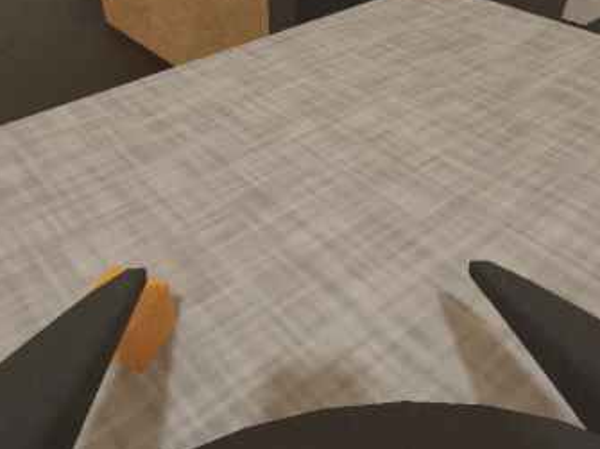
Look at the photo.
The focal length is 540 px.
**Report the depth value at the cube seen at (144, 322).
[A] 342 millimeters
[B] 163 millimeters**
[B]

**What's the distance from my viewpoint to pixel (162, 376)?
[A] 170 millimeters
[B] 338 millimeters**
[A]

**At what distance from the camera does pixel (334, 208) appear?
[A] 235 millimeters
[B] 341 millimeters**
[A]

**Need depth of pixel (314, 65) from the camera.
[A] 531 millimeters
[B] 339 millimeters**
[B]

